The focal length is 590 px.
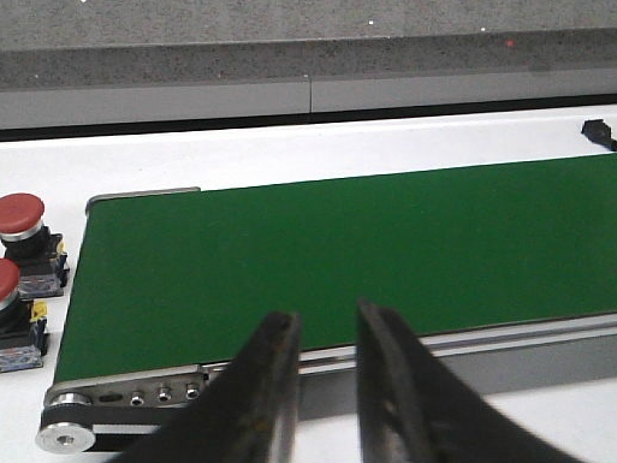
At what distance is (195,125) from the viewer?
614 mm

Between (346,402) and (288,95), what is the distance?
0.340 meters

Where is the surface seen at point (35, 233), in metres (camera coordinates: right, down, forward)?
(-0.187, 0.001, 0.414)

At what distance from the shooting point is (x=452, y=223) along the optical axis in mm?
406

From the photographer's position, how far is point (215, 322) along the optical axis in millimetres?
344

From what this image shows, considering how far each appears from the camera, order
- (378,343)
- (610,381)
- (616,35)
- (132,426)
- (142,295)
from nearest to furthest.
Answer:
(378,343) < (132,426) < (142,295) < (610,381) < (616,35)

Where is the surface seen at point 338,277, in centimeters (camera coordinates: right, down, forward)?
(1.9, 2.9, 37.0)

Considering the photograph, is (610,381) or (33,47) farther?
(33,47)

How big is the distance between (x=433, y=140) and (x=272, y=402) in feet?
1.780

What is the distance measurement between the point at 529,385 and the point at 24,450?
31.6 centimetres

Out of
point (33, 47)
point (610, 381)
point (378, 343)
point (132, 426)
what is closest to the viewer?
point (378, 343)

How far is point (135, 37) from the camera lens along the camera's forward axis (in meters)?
0.550

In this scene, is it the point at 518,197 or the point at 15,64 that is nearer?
the point at 518,197

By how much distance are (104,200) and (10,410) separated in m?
0.146

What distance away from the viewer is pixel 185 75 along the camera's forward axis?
1.859 feet

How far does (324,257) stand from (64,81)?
1.110 ft

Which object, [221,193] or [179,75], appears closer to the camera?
[221,193]

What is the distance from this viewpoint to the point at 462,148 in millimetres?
586

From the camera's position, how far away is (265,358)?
0.094m

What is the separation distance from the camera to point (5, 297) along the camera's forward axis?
0.358 metres

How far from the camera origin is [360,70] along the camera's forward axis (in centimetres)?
58.1

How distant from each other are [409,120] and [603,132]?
193mm

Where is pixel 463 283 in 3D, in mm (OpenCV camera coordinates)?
(97, 32, 366)
